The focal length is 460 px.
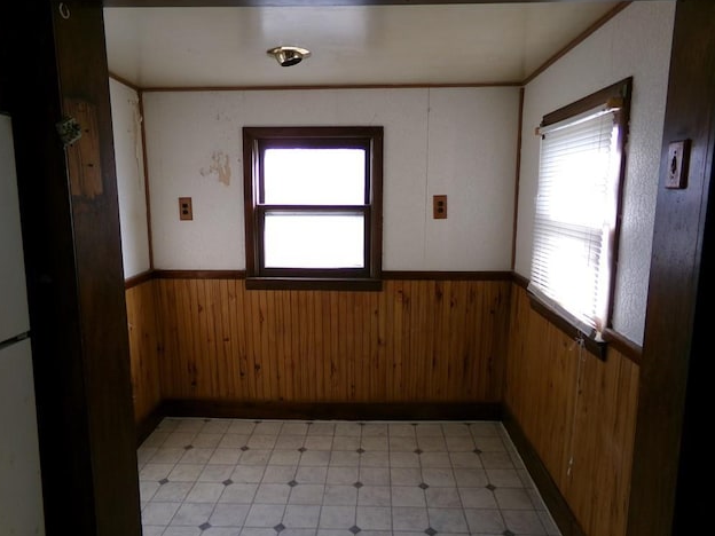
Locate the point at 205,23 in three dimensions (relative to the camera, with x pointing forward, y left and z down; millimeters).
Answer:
(1947, 650, -1047)

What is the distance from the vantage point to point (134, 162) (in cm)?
305

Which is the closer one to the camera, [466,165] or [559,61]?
[559,61]

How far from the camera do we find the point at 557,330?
7.88 feet

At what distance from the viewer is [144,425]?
10.2 feet

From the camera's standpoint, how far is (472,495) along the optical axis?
2.56 m

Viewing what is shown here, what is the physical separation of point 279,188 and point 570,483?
2.51 m

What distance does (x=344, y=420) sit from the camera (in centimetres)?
339

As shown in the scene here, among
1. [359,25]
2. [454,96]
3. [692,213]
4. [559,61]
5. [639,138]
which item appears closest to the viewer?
[692,213]

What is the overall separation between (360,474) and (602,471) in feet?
4.48

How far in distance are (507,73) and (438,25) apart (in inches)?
40.2

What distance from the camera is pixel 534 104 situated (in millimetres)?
2827

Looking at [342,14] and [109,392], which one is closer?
[109,392]

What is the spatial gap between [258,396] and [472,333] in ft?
5.43

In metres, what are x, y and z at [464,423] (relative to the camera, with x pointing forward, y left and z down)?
(3.35, -0.79, 1.14)

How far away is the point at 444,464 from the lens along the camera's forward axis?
2849mm

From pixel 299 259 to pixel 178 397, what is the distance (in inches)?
55.5

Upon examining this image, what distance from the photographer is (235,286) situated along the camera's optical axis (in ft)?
10.8

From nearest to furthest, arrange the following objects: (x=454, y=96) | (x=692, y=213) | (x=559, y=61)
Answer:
(x=692, y=213)
(x=559, y=61)
(x=454, y=96)

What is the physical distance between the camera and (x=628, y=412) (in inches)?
67.7

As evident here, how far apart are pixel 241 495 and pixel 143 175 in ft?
7.17

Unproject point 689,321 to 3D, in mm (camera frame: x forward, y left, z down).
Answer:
(949, -690, 111)
